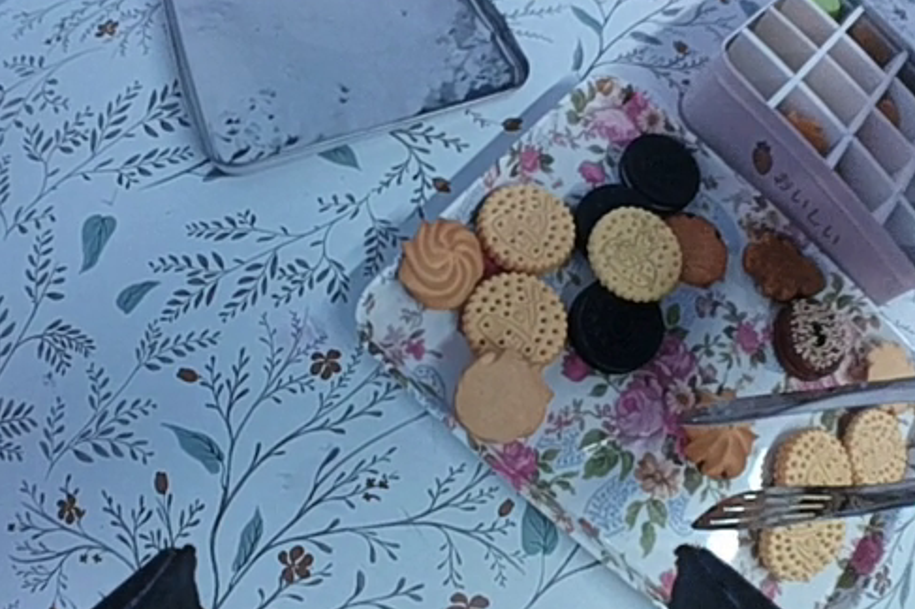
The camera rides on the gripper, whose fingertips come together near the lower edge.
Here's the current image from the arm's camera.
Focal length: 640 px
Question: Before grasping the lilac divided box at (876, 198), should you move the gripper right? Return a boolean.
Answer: True

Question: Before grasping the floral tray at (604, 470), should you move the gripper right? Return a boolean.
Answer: True

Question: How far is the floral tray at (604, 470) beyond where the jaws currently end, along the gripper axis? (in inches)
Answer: 5.7 inches ahead.

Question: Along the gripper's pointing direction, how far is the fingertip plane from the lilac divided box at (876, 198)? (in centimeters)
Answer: Around 23.8 centimeters forward.

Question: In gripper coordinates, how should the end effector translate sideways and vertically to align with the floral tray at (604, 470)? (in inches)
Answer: Move 3.0 inches right and 4.6 inches down.

